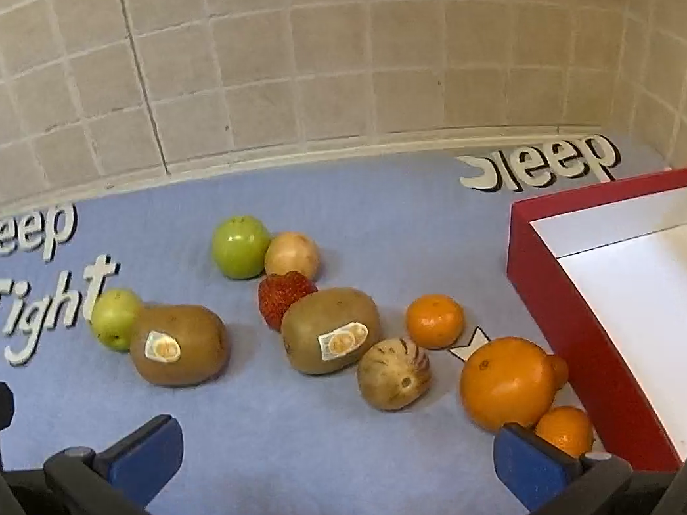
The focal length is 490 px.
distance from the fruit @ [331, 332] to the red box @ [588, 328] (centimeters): 15.5
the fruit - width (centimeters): 6.4
